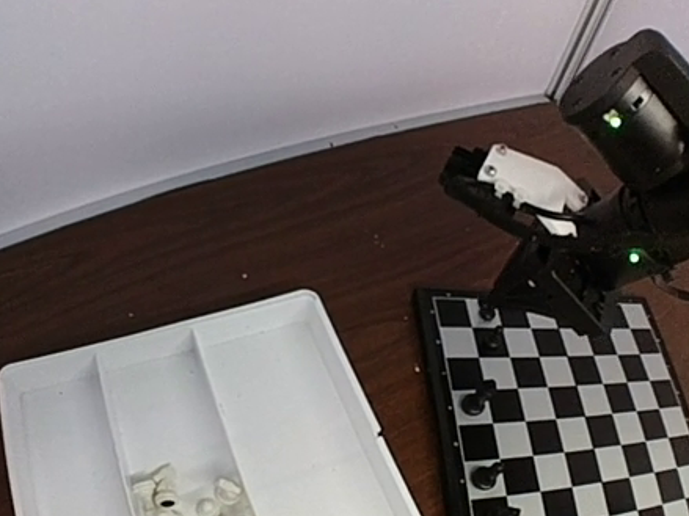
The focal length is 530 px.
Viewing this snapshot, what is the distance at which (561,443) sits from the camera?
408 mm

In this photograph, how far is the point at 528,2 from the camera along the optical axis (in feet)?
2.18

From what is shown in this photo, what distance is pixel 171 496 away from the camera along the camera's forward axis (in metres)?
0.33

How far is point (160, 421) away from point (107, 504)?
7.8 cm

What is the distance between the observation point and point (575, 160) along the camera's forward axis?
28.18 inches

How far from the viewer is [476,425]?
1.339ft

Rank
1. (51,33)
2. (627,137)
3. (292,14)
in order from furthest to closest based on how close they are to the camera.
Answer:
1. (292,14)
2. (51,33)
3. (627,137)

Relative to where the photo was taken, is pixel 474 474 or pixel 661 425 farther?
pixel 661 425

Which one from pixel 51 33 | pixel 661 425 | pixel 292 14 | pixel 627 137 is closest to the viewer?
pixel 627 137

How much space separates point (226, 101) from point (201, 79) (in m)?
0.04

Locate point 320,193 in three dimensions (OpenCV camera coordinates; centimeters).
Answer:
(-2.6, -7.0, 57.4)

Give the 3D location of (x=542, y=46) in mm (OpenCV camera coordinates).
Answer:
(315, -340, 759)

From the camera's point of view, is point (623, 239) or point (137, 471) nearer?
point (623, 239)

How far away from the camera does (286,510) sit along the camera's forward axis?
1.163 ft

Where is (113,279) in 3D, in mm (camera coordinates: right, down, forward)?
(-214, 19, 458)

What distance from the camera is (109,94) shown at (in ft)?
1.49

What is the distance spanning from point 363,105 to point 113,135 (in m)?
0.31

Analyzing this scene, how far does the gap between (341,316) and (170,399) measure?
169 mm

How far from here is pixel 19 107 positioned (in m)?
0.41

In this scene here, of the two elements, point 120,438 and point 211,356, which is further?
point 211,356

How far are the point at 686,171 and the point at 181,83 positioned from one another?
1.462ft

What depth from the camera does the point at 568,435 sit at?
0.41 metres

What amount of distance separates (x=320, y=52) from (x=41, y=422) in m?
0.46
